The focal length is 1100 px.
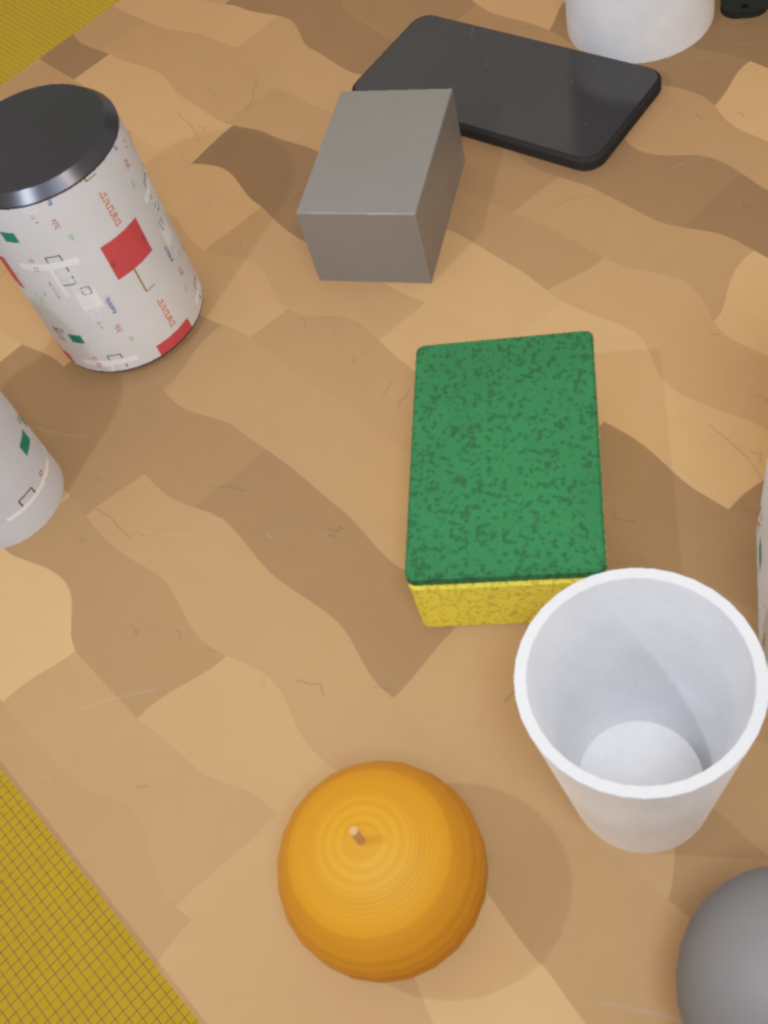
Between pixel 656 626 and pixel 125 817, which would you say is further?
pixel 125 817

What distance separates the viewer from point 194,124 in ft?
2.005

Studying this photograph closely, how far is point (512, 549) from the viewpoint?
0.380 metres

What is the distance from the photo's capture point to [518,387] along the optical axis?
1.367 ft

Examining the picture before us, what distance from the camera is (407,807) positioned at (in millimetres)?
321

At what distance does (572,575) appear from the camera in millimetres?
373

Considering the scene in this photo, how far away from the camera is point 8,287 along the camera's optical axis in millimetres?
569

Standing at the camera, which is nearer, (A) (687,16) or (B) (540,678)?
(B) (540,678)

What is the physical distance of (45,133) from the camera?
44.5 centimetres

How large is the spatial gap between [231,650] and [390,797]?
124 mm

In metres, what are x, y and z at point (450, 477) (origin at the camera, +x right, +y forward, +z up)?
(0.024, 0.401, 0.013)

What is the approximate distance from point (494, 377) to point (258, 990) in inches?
9.17

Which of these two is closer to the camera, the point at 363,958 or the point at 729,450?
the point at 363,958

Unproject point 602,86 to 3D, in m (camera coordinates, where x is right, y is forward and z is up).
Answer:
(0.109, 0.546, 0.212)

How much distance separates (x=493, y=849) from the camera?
365 mm

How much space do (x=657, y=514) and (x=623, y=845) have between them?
0.130 m

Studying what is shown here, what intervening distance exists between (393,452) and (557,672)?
15.9cm
